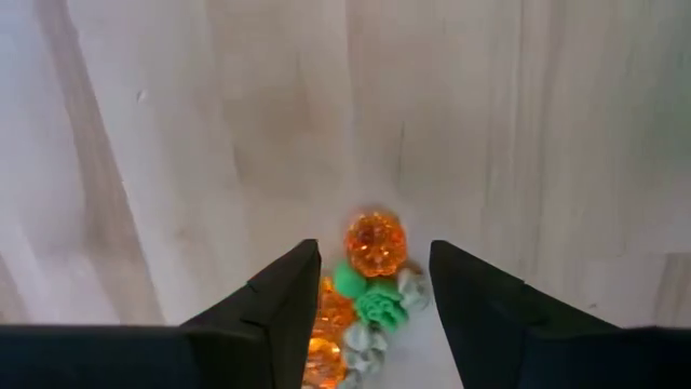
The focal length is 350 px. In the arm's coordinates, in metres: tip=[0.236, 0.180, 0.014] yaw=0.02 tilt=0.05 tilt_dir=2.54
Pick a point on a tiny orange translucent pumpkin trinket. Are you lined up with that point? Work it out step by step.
Tiny orange translucent pumpkin trinket: at (375, 236)
Where the gripper would land: (377, 226)
Offset right in the image ~ -0.001 m
Offset up in the image ~ -0.004 m
Image right, in the arm's axes = (cos(yaw), sin(yaw)) = (cos(0.02), sin(0.02)) = (1.000, 0.020)
Image up, in the arm's axes = (-sin(yaw), cos(yaw)) = (-0.020, 1.000)
Move = offset right * image right + offset up * image up = -0.001 * (1.000, 0.020) + (-0.004) * (-0.020, 1.000) = (-0.001, -0.004) m
New position = tip + move = (0.236, 0.180) + (-0.001, -0.004) = (0.235, 0.176) m
Length of the move = sqrt((-0.001)**2 + (-0.004)**2) = 0.004 m
Lined up (within 0.02 m)? 0.004 < 0.02, so yes
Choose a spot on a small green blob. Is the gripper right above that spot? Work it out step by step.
Small green blob: at (349, 281)
Where the gripper would land: (377, 226)
Offset right in the image ~ -0.010 m
Offset up in the image ~ -0.022 m
Image right, in the arm's axes = (cos(yaw), sin(yaw)) = (cos(0.02), sin(0.02)) = (1.000, 0.020)
Image up, in the arm's axes = (-sin(yaw), cos(yaw)) = (-0.020, 1.000)
Move = offset right * image right + offset up * image up = -0.010 * (1.000, 0.020) + (-0.022) * (-0.020, 1.000) = (-0.010, -0.022) m
New position = tip + move = (0.236, 0.180) + (-0.010, -0.022) = (0.226, 0.158) m
Length of the move = sqrt((-0.010)**2 + (-0.022)**2) = 0.024 m
Lined up (within 0.02 m)? 0.024 >= 0.02, so no
